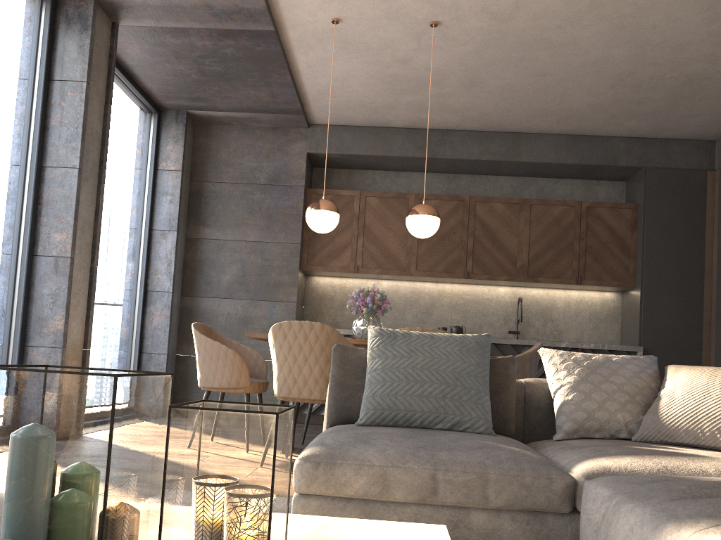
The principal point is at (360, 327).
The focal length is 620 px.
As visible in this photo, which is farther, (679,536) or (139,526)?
(679,536)

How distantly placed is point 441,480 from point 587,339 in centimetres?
524

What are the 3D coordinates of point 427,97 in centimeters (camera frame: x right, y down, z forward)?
(61, -207, 561)

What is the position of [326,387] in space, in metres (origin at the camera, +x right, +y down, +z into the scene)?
(-0.19, 0.34, 3.47)

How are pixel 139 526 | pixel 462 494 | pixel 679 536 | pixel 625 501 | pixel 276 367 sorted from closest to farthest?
pixel 139 526 < pixel 679 536 < pixel 625 501 < pixel 462 494 < pixel 276 367

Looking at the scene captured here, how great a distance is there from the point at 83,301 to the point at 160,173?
7.14 ft

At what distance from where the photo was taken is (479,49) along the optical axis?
4.72 m

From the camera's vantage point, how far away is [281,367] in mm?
3515

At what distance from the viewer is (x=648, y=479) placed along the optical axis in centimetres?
162

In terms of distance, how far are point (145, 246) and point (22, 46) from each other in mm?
2279

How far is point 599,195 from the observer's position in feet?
21.9

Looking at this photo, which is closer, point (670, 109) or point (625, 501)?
point (625, 501)

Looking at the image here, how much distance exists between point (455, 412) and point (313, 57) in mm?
3720

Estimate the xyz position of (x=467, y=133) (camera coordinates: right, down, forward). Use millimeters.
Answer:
(1082, -1961, 6309)

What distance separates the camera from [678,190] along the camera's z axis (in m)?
6.15

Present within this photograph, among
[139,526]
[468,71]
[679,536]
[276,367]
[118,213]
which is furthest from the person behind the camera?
[118,213]

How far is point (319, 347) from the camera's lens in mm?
3446

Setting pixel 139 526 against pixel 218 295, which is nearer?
pixel 139 526

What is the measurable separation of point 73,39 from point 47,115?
553 mm

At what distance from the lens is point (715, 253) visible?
604cm

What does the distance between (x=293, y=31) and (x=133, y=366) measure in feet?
10.9

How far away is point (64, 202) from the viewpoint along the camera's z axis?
4.13m

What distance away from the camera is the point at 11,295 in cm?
398
